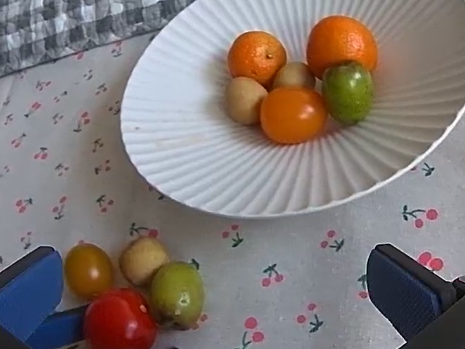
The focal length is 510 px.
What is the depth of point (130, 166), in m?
0.338
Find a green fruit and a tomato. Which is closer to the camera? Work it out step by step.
Green fruit: pixel (346, 83), depth ≈ 26.1 cm
Tomato: pixel (118, 324), depth ≈ 23.3 cm
Depths: 23.3 < 26.1
Closer to the camera: tomato
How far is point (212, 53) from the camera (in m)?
0.349
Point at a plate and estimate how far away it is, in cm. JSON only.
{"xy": [213, 163], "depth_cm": 28.1}
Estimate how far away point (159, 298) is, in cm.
23.9
